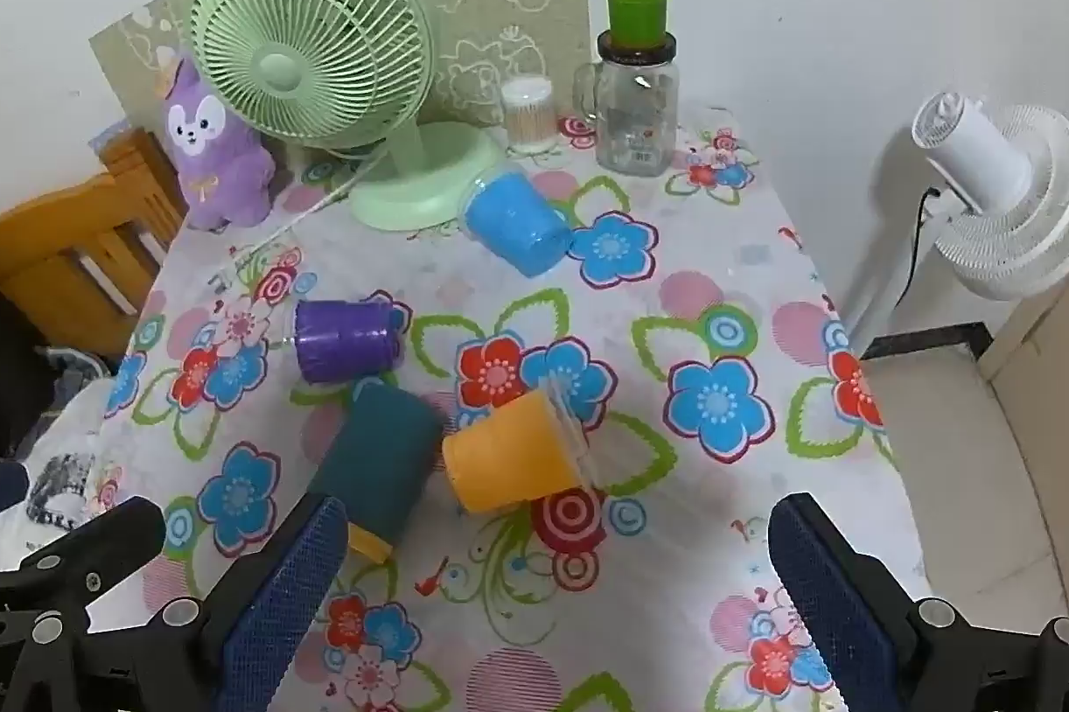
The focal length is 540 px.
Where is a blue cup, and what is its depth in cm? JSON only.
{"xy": [505, 213], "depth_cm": 42.5}
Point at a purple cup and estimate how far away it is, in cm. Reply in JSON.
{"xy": [339, 339], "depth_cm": 36.9}
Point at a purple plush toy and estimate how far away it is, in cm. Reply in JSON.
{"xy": [222, 162], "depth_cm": 48.5}
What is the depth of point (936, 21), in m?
0.48
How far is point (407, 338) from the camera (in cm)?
43.1
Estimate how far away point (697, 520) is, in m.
0.33
